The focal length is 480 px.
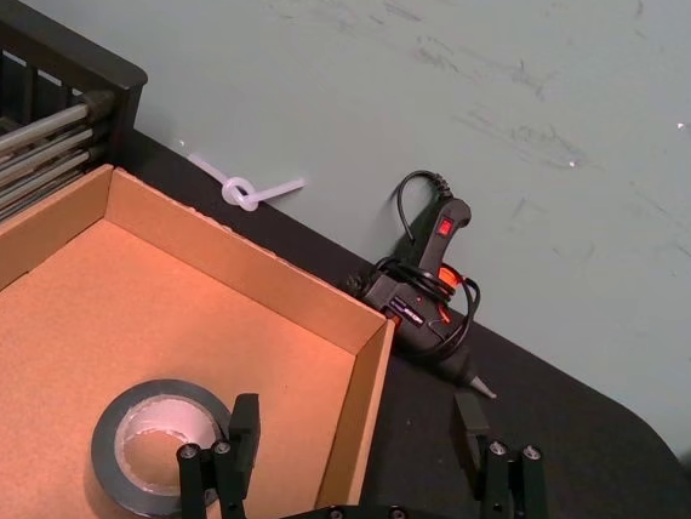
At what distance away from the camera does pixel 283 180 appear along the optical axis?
382 mm

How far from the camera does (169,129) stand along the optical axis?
388 mm

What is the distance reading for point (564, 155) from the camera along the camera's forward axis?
318 mm

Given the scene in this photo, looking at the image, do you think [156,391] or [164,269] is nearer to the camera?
[156,391]

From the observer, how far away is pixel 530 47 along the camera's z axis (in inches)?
11.44

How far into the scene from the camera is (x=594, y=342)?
388 mm

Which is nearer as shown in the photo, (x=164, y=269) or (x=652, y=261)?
(x=164, y=269)

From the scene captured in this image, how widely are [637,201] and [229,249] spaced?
0.271 m

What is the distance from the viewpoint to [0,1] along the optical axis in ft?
0.884

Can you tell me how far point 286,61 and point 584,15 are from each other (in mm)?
188

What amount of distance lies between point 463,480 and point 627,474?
0.159 meters

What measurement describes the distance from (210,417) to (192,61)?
26.5 centimetres

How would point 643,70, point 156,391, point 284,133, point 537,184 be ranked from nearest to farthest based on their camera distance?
1. point 156,391
2. point 643,70
3. point 537,184
4. point 284,133

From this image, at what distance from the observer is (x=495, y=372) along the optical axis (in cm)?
36.9

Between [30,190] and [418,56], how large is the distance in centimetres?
23.9

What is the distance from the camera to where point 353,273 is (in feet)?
1.251

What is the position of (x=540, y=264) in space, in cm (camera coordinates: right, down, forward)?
(14.8, 0.4, 36.4)

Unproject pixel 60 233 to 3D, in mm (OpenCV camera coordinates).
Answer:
(-161, -15, 265)

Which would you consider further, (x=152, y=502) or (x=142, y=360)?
(x=142, y=360)

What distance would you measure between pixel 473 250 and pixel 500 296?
0.048 m

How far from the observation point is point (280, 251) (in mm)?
361

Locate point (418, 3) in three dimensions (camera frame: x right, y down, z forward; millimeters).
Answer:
(45, -157, 293)

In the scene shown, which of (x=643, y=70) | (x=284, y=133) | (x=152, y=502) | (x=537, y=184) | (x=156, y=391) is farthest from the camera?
(x=284, y=133)
